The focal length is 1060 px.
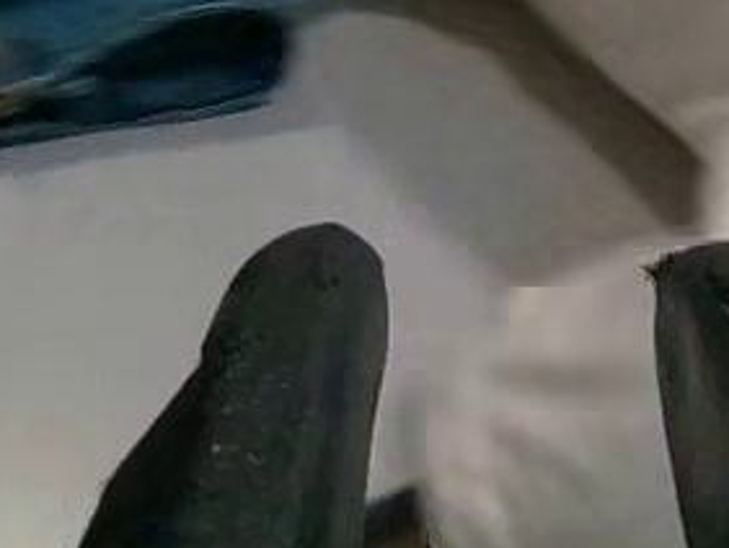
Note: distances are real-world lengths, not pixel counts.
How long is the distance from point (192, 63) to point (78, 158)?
48 mm

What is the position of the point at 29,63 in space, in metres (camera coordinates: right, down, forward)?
(-0.095, -0.060, 0.302)

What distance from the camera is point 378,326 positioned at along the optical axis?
0.275 feet

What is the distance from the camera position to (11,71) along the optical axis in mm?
300

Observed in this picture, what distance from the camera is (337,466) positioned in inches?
2.71

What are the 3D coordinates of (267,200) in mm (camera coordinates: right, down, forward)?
(-27, -21, 303)

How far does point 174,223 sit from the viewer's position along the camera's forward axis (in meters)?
0.293

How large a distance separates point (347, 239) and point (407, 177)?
0.226m

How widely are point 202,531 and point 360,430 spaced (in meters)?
0.015

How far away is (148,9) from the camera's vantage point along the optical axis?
31.7 centimetres

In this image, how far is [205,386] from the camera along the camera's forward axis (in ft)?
0.242

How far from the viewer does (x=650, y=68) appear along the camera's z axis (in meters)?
0.322

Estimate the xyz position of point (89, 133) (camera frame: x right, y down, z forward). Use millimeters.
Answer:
(-83, -43, 322)

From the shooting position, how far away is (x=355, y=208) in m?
0.304

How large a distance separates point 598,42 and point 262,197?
0.125 metres

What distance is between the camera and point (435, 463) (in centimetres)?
21.6

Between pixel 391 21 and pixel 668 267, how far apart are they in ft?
1.030
